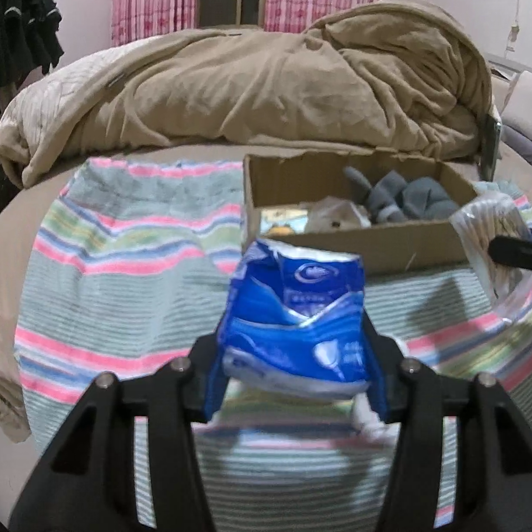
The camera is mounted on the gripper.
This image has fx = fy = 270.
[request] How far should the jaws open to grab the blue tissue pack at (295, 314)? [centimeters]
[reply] 5.1 cm
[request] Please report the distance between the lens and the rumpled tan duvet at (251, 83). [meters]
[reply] 0.421 m
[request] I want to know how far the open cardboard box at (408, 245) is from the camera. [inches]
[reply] 8.3 in
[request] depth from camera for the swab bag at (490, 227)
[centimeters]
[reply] 13.8 cm
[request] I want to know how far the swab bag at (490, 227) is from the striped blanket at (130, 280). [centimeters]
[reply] 30.0 cm
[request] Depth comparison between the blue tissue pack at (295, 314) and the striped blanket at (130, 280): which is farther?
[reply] the striped blanket
